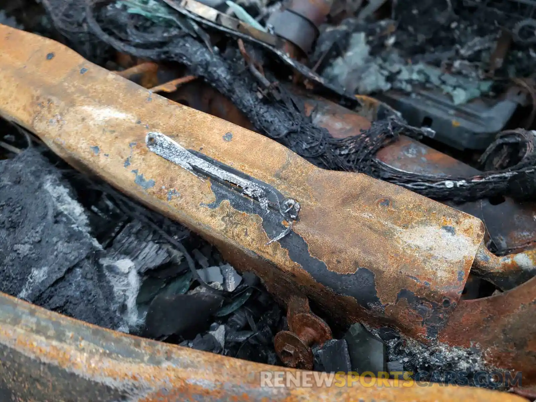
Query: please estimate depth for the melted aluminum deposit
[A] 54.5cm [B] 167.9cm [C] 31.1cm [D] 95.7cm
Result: C
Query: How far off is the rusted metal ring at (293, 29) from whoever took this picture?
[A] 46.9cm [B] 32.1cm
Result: A
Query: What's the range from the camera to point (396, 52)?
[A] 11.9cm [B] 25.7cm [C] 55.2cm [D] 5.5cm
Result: C
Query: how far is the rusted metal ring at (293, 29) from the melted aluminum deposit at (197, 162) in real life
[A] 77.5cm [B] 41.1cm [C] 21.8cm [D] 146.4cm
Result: C
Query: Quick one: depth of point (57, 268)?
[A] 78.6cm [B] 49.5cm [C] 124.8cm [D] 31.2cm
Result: D
